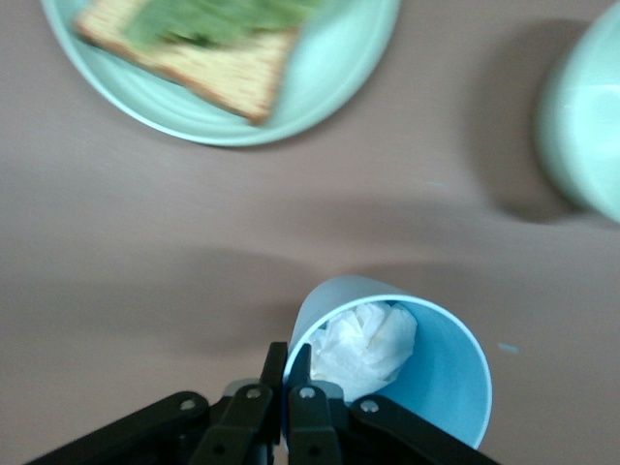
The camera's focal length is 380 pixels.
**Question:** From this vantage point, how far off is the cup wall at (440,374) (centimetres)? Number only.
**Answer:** 17.7

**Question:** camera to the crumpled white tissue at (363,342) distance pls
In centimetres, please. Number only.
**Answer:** 19.7

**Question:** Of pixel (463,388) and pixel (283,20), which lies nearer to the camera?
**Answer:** pixel (463,388)

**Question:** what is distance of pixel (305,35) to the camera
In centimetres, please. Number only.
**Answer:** 23.3

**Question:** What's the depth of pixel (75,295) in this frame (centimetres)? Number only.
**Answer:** 25.4

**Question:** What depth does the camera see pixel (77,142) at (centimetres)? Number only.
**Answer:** 24.2

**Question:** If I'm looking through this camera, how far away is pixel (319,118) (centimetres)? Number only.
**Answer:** 22.7

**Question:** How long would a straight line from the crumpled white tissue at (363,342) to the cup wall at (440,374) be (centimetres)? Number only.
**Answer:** 4.0

